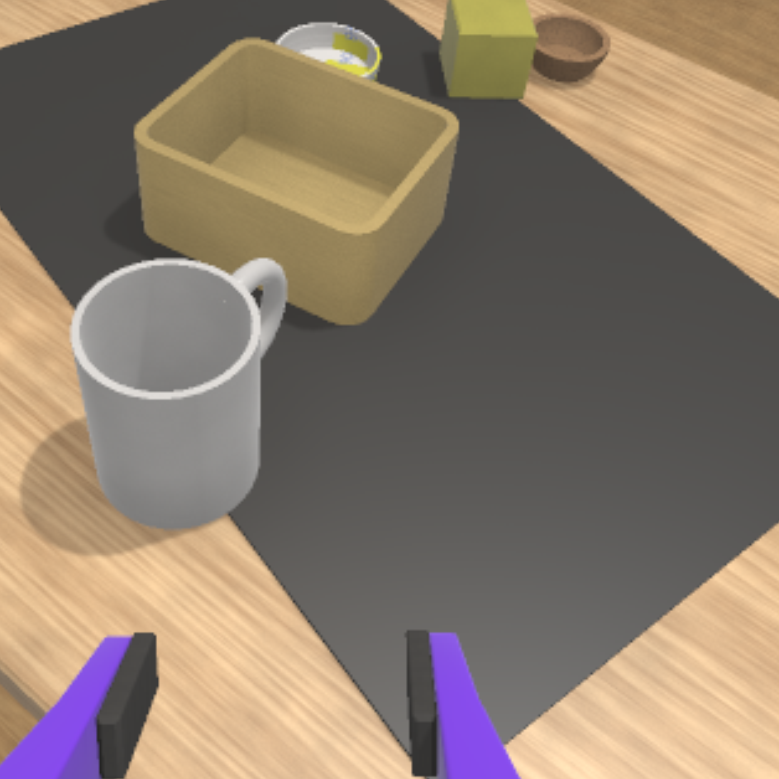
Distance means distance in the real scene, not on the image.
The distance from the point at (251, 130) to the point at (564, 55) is 19.3 cm.
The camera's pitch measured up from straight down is 39°.
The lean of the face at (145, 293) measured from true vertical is 0°.
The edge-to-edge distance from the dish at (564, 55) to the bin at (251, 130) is 13.5 cm.
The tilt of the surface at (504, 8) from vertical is 90°.
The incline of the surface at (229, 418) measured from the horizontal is 90°.
